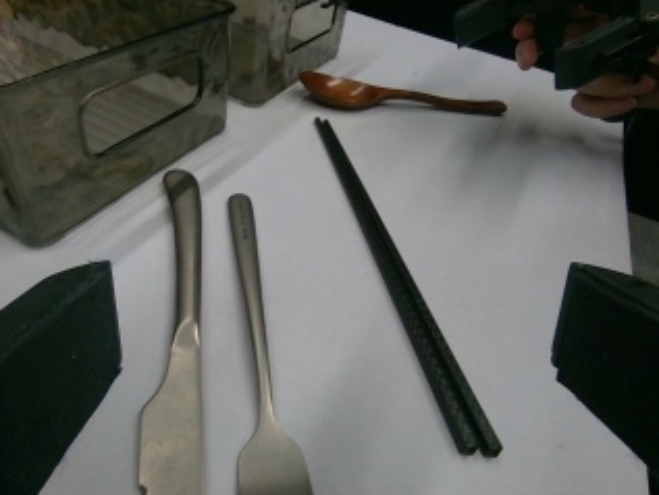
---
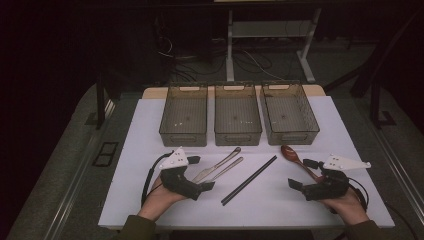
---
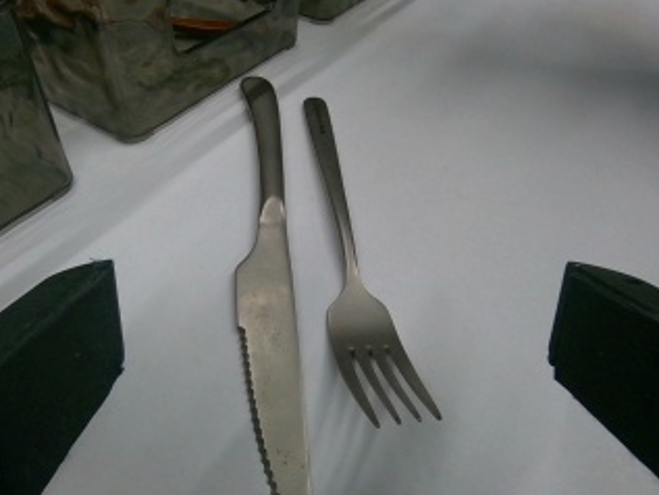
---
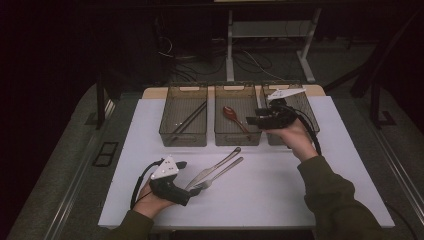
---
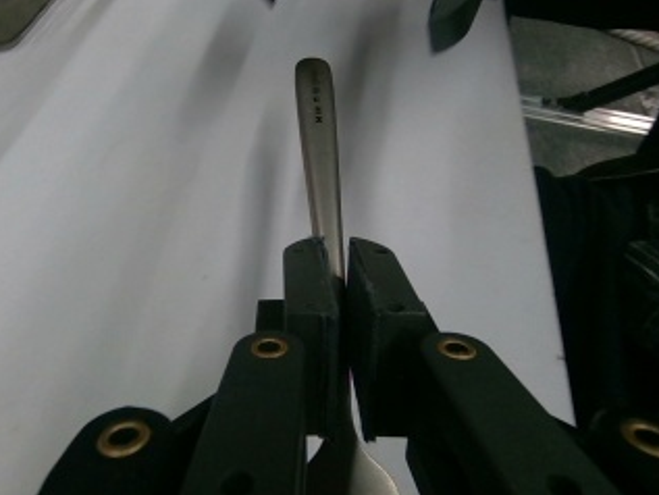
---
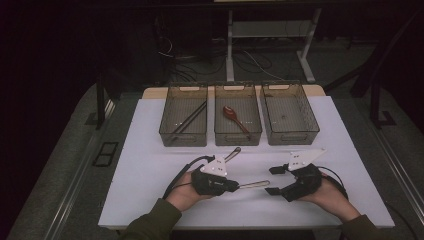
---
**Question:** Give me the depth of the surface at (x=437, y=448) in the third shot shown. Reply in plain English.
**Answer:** The surface at (x=437, y=448) in the third shot shown appears at a camera distance of 5.3 in.

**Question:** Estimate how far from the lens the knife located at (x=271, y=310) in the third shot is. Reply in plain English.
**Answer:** Measured from the camera, the knife located at (x=271, y=310) in the third shot is 6.3 in away.

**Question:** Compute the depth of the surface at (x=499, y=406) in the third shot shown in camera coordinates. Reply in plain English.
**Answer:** The depth of the surface at (x=499, y=406) in the third shot shown is 5.8 in.

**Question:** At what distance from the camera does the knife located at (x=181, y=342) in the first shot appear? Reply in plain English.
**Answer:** The depth of the knife located at (x=181, y=342) in the first shot is 6.9 in.

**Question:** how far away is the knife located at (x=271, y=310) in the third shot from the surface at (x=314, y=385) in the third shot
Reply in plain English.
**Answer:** The 3D distance between the surface at (x=314, y=385) in the third shot and the knife located at (x=271, y=310) in the third shot comes to 1.2 in.

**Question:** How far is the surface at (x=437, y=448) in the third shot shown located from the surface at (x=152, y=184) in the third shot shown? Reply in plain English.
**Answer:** A straight line from the surface at (x=437, y=448) in the third shot shown to the surface at (x=152, y=184) in the third shot shown would be 6.1 in long.

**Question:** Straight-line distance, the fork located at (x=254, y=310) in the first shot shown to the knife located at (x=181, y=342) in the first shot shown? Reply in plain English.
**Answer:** Measured in 3D, the distance from the fork located at (x=254, y=310) in the first shot shown to the knife located at (x=181, y=342) in the first shot shown is 1.3 in.

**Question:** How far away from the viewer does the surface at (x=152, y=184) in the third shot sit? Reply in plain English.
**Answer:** The scene depth at the surface at (x=152, y=184) in the third shot is 7.8 in.

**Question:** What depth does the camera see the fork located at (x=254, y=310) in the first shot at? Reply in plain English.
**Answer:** The z-distance from the camera to the fork located at (x=254, y=310) in the first shot is 7.5 in.

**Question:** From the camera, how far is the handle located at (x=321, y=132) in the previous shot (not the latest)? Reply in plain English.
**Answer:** As far as I can tell, the handle located at (x=321, y=132) in the previous shot (not the latest) is 5.0 in from the camera.

